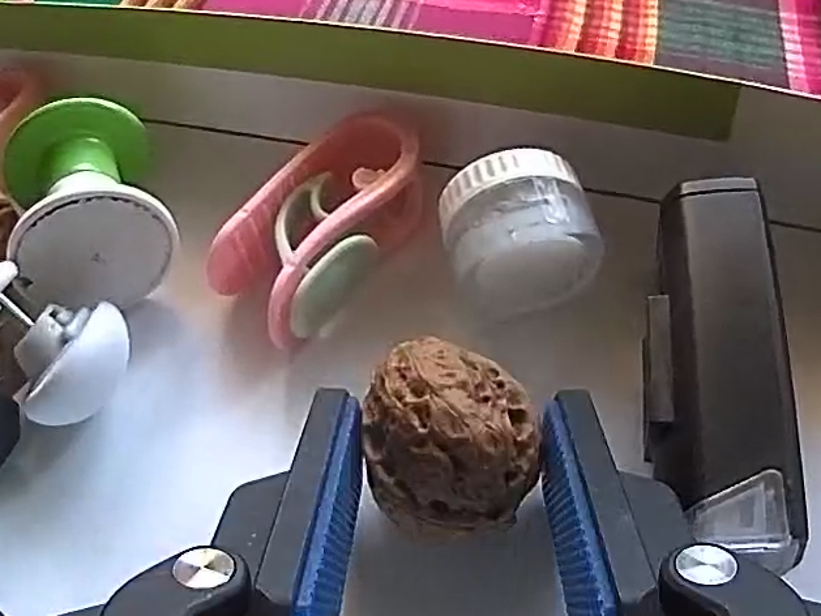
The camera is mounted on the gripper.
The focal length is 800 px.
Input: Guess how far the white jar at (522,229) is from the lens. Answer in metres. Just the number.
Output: 0.133
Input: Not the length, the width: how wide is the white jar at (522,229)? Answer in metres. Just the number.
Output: 0.026
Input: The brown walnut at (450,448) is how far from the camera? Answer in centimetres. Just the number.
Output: 10.7
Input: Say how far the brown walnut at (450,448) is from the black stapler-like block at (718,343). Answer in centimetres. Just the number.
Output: 4.3
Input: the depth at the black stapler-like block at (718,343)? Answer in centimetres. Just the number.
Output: 11.5
